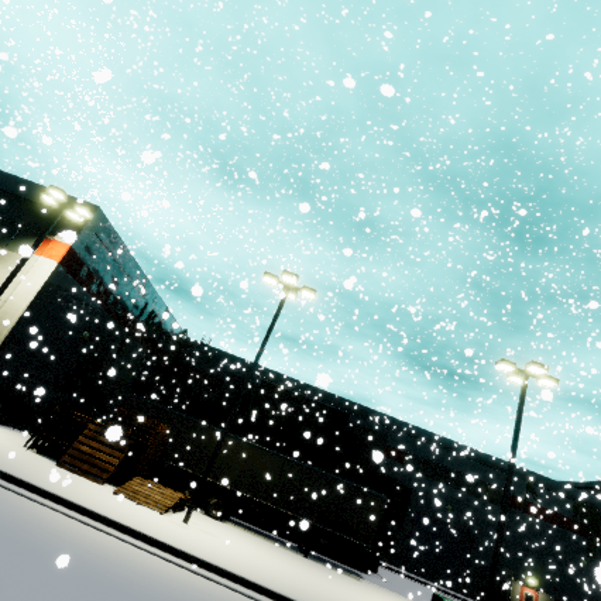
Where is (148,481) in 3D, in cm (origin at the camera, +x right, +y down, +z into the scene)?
(-580, 691, 1823)

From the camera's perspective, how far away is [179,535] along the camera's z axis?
14079mm

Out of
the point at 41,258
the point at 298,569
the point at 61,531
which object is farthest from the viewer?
the point at 41,258

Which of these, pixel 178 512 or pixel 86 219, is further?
pixel 86 219

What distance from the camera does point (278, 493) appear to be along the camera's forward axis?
976 inches

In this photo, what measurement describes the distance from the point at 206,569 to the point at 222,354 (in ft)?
103

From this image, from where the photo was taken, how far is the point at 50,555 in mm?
8860

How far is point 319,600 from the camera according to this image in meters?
13.1

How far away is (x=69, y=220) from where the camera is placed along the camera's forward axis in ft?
75.1

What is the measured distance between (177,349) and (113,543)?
32134mm

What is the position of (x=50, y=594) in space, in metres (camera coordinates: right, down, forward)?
(-3.69, 4.32, 7.19)

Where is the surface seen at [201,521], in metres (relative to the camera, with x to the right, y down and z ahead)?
(-3.89, 8.67, 18.75)

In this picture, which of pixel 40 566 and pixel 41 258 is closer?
pixel 40 566

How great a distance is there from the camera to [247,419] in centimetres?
3060

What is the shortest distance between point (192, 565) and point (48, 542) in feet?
12.8

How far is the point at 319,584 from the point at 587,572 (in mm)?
33837

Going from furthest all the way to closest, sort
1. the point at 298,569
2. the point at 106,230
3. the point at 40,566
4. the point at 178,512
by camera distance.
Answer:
the point at 106,230
the point at 178,512
the point at 298,569
the point at 40,566

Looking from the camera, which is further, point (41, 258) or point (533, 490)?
point (533, 490)

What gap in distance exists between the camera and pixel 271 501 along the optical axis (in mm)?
24654

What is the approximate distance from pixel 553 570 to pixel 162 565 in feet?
126

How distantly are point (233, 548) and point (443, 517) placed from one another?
28.7 metres

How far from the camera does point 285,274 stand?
745 inches

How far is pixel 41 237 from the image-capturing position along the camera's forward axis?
20611 mm
